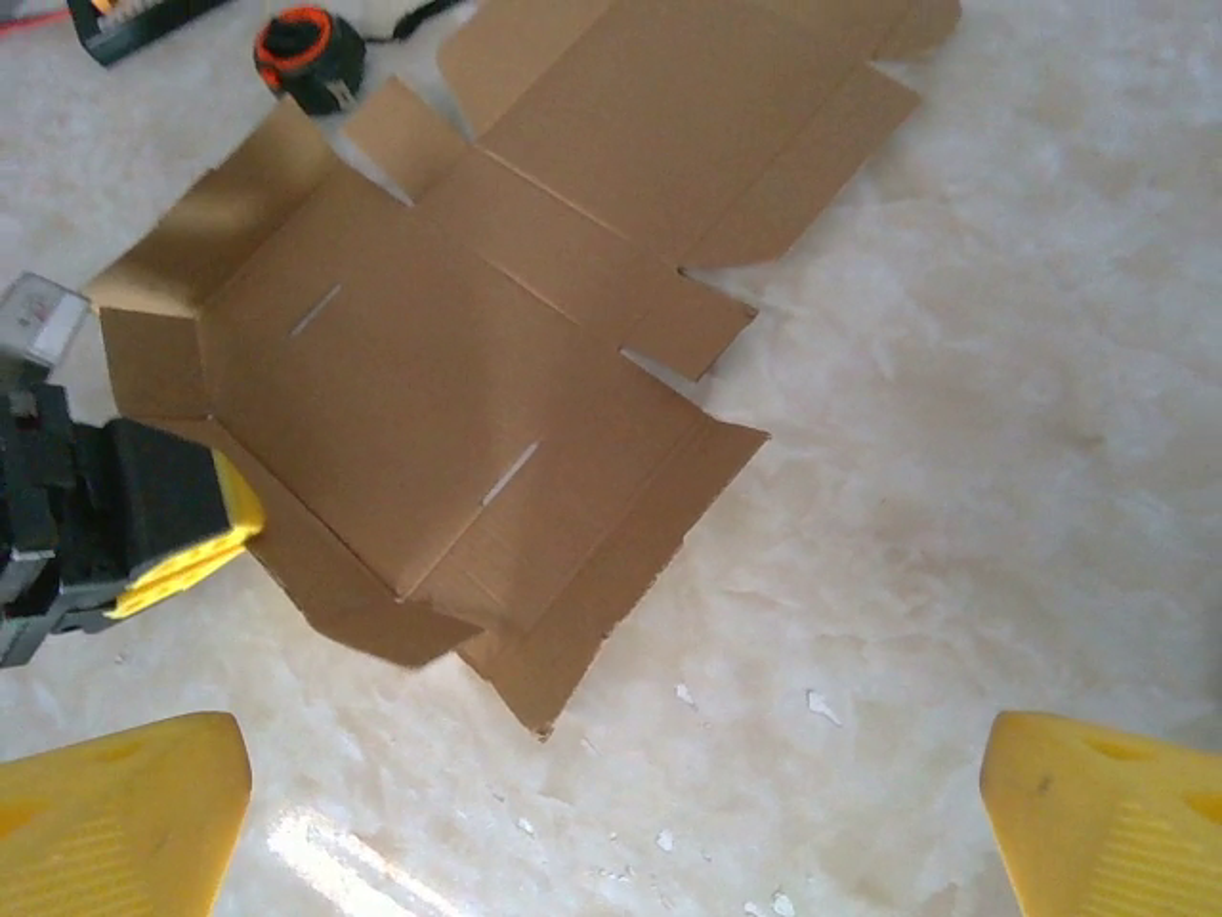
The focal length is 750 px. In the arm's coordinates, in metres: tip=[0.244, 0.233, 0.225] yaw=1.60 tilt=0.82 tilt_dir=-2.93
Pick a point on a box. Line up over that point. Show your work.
Box: pixel (478, 478)
Going straight down, the gripper lands at: (718, 745)
Error right in the image ~ -0.103 m
Error up in the image ~ 0.114 m
Image right, in the arm's axes = (cos(yaw), sin(yaw)) = (cos(1.60), sin(1.60)) = (-0.029, 1.000)
Image up, in the arm's axes = (-sin(yaw), cos(yaw)) = (-1.000, -0.029)
Move = error right * image right + error up * image up = -0.103 * (-0.029, 1.000) + 0.114 * (-1.000, -0.029) = (-0.111, -0.106) m
Goal = tip + move = (0.244, 0.233) + (-0.111, -0.106) = (0.133, 0.127) m
Length of the move = sqrt((-0.111)**2 + (-0.106)**2) = 0.153 m
Lined up before moving (within 0.02 m)? 0.153 >= 0.02, so no
